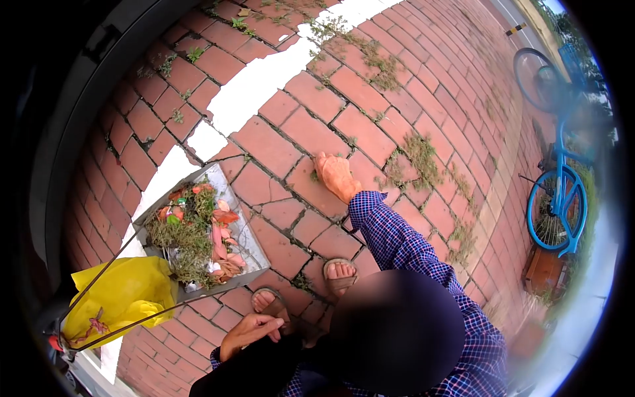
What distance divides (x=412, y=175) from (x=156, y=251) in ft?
2.84

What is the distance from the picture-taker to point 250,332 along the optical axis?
1.194 feet

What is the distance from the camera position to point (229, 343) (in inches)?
13.37

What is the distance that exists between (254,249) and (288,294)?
18.7 centimetres

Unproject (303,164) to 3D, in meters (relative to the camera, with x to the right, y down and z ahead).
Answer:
(-0.029, -0.083, 0.582)

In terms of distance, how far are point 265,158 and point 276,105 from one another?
0.17 metres

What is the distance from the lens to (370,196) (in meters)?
0.45

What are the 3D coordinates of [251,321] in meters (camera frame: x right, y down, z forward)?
(-0.146, 0.302, 0.393)

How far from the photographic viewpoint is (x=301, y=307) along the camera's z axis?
0.60 metres

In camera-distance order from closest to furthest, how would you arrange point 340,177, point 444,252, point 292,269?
point 340,177, point 292,269, point 444,252

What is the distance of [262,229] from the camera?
1.885ft

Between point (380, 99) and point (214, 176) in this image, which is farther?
point (380, 99)

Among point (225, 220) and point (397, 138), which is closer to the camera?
point (225, 220)

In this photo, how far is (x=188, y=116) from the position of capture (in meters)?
0.53

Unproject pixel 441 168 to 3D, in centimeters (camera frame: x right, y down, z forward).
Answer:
(48.7, -9.7, 65.6)

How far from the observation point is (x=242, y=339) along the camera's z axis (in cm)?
35.0

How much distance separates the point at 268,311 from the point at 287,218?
29.4 cm

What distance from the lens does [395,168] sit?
63.6cm

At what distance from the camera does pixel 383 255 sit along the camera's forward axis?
15.78 inches

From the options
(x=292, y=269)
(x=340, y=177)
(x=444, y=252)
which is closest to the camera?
(x=340, y=177)

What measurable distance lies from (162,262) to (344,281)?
52.6cm

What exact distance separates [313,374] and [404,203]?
575mm
